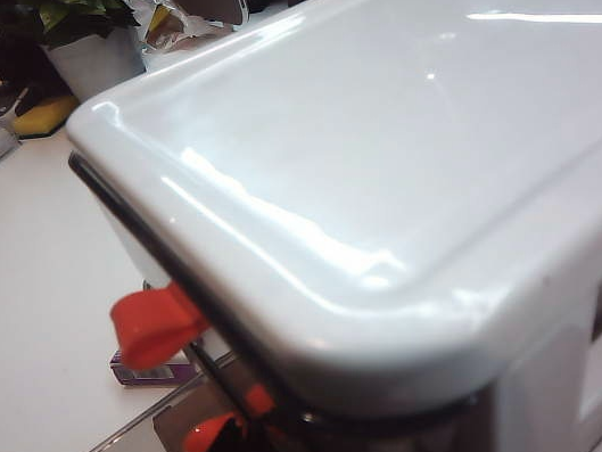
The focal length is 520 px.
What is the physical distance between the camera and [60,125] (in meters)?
0.917

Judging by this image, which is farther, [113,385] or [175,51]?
[175,51]

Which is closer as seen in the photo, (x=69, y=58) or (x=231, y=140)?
(x=231, y=140)

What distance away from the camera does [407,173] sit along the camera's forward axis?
0.096 metres

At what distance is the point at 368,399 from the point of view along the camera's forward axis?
70 mm

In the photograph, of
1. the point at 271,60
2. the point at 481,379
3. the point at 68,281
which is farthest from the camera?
the point at 68,281

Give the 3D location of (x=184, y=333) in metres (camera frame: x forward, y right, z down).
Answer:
(0.109, -0.025, 0.023)

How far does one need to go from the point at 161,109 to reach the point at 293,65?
0.037 m

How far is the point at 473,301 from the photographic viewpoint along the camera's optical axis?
72 millimetres

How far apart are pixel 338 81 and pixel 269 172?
0.127 ft

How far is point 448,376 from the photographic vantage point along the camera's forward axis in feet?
0.227

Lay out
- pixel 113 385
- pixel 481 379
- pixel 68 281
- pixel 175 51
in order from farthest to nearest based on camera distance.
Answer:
1. pixel 175 51
2. pixel 68 281
3. pixel 113 385
4. pixel 481 379

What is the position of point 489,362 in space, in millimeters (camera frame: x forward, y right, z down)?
(71, 26, 19)

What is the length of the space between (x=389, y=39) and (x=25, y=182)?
2.433 ft

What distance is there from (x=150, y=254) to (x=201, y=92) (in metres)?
0.053

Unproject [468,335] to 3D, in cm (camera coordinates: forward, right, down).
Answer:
(6.9, 2.2, 1.5)

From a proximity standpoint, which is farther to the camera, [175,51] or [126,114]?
[175,51]

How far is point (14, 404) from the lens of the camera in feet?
1.327

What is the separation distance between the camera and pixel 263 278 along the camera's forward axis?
79 millimetres

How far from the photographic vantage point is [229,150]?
109 mm

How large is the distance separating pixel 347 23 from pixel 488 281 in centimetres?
10.7

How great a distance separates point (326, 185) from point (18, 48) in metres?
1.044

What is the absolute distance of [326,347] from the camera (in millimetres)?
69
